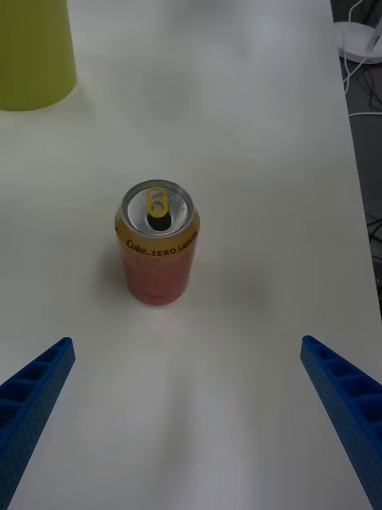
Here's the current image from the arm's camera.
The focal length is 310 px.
**width of the can located at (157, 233)? [metres] Just the number.**
0.062

**Compute the depth of the can located at (157, 233) in camera coordinates. [metres] Just the number.**
0.223

